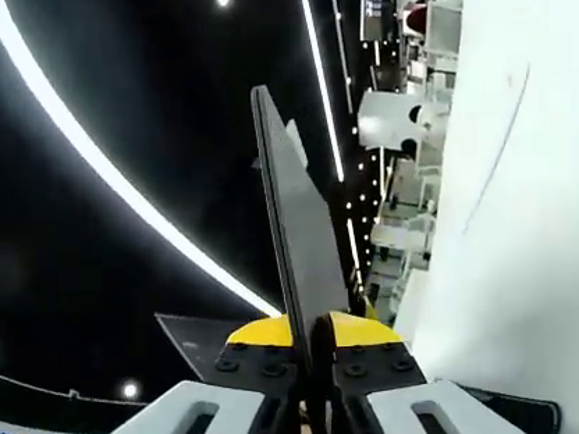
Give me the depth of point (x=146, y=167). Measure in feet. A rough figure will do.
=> Roughly 8 ft.
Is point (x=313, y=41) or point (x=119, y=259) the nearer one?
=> Point (x=119, y=259) is closer.
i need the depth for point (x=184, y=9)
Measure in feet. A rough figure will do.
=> Roughly 7 ft from the viewpoint.
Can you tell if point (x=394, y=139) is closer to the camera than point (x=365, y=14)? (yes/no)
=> No.
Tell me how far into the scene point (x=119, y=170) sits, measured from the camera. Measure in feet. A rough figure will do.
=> It's 5 ft away.
